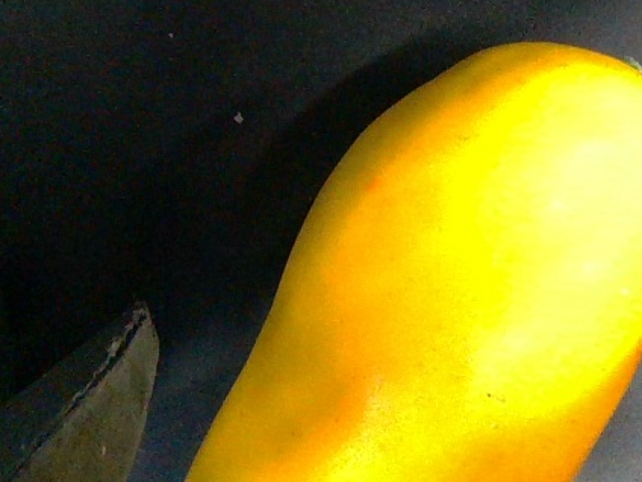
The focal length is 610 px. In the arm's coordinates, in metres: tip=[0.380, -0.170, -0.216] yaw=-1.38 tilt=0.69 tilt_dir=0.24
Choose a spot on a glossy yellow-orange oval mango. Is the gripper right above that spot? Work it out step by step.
Glossy yellow-orange oval mango: at (461, 297)
Spot straight below the gripper: (387, 318)
Offset right in the image ~ 0.010 m
Offset up in the image ~ 0.003 m
Image right, in the arm's axes = (cos(yaw), sin(yaw)) = (cos(-1.38), sin(-1.38)) = (0.190, -0.982)
Image up, in the arm's axes = (-sin(yaw), cos(yaw)) = (0.982, 0.190)
Move = offset right * image right + offset up * image up = 0.010 * (0.190, -0.982) + 0.003 * (0.982, 0.190) = (0.005, -0.009) m
New position = tip + move = (0.380, -0.170) + (0.005, -0.009) = (0.385, -0.179) m
Length of the move = sqrt(0.005**2 + (-0.009)**2) = 0.010 m
Lined up (within 0.02 m)? 0.010 < 0.02, so yes
